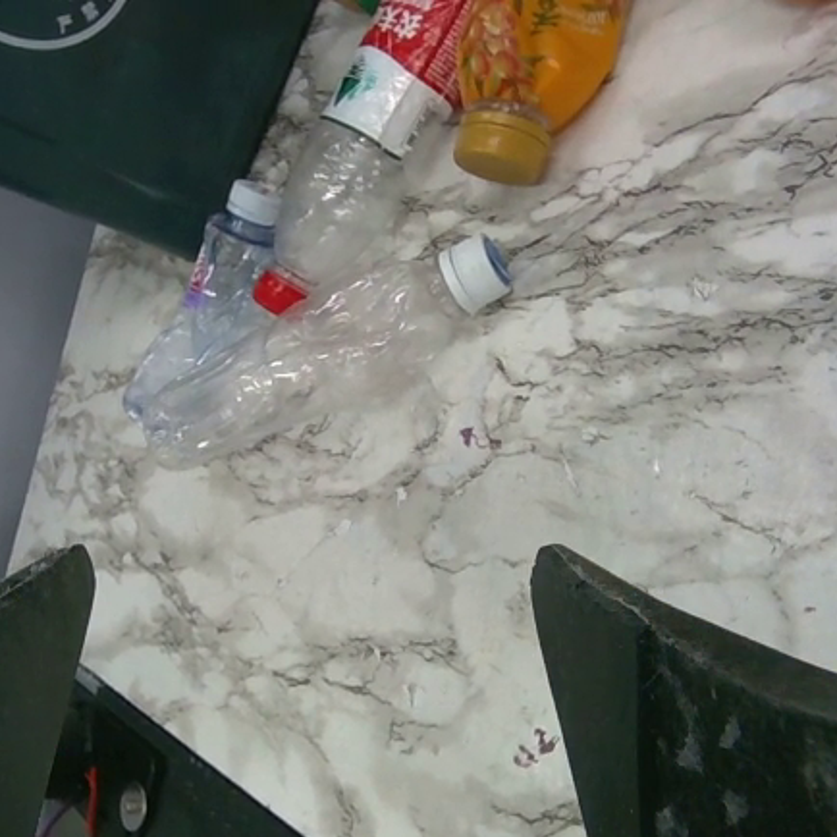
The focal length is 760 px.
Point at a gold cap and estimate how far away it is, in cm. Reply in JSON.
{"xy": [500, 145], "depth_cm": 32.3}
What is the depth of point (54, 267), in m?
0.76
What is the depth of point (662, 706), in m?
0.09
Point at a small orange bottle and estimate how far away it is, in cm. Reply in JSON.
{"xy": [535, 62], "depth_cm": 31.2}
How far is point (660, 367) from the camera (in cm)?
28.8
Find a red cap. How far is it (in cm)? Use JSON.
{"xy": [278, 290], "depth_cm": 41.5}
